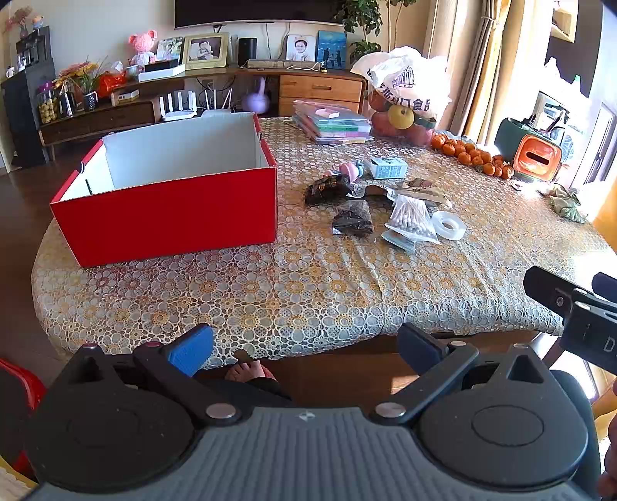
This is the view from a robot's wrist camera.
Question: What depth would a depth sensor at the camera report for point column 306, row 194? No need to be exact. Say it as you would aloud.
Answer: Four hundred thirty millimetres

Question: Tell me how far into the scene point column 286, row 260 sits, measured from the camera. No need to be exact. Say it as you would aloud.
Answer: Three hundred thirty-six millimetres

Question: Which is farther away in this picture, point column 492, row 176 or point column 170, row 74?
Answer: Point column 170, row 74

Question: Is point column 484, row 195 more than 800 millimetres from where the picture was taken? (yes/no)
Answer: No

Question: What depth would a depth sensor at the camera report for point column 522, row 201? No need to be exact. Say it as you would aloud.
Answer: Five hundred seventy-seven millimetres

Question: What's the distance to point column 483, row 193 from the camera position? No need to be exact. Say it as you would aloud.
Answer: Five hundred fifty-eight millimetres

